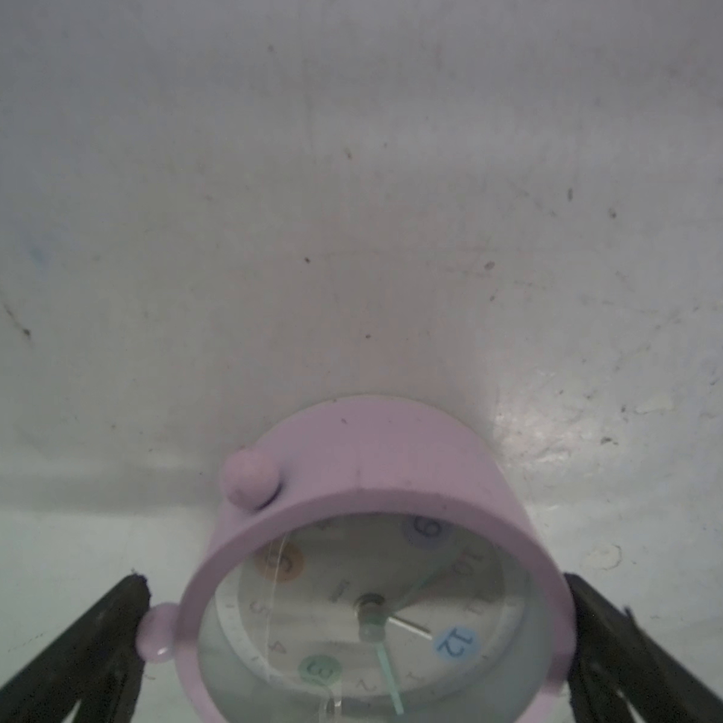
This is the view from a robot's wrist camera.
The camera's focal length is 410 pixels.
1. Sideways and up-down adjustment to point the claw at the pink alarm clock at (369,477)?
0.5 centimetres to the right and 3.9 centimetres up
